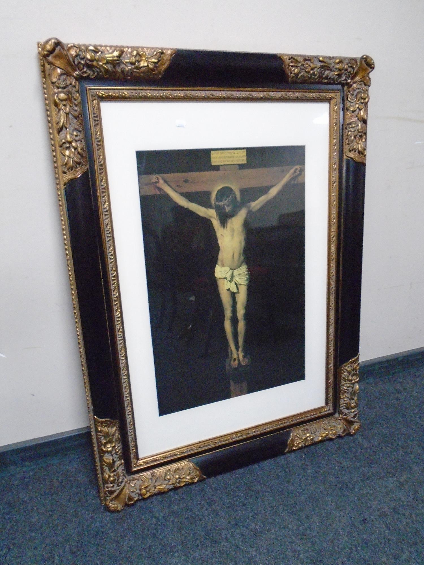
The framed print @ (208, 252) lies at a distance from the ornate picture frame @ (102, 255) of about 0.9 feet.
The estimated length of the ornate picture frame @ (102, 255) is 3.5 feet.
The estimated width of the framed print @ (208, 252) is 2.4 feet.
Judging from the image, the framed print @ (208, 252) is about 3.5 feet long.
